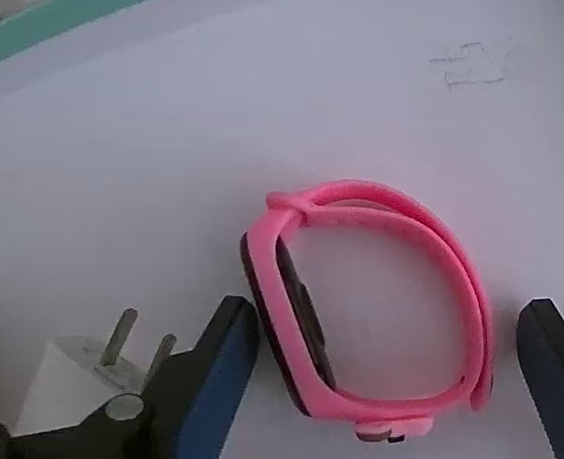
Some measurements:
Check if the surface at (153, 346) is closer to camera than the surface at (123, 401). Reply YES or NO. NO
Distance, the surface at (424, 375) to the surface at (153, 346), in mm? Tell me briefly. It comes to 70 mm.
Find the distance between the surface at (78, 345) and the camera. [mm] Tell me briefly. Maybe 123 mm.
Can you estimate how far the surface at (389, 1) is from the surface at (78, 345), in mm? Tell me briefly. Best guess: 125 mm.
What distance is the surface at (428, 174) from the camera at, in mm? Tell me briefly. Approximately 127 mm.
